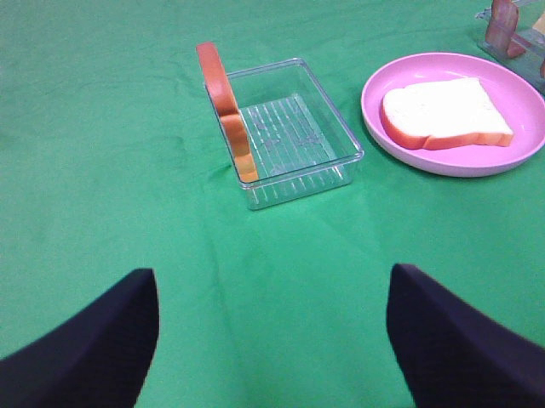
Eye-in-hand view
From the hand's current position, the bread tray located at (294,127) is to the right.
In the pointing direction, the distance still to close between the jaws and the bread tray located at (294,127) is 16.4 inches.
